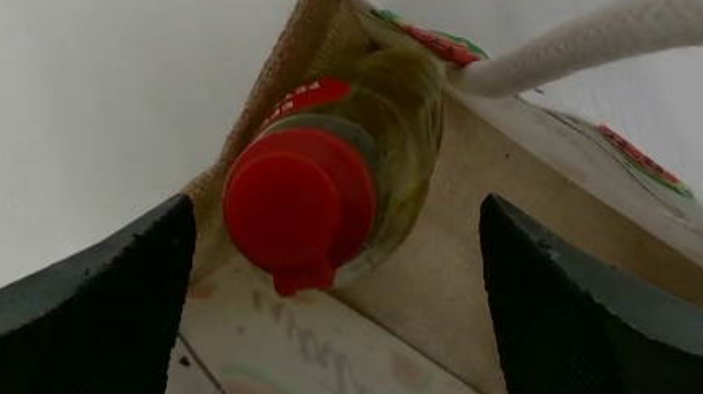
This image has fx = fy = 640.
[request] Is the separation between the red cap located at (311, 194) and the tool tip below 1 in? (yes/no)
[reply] No
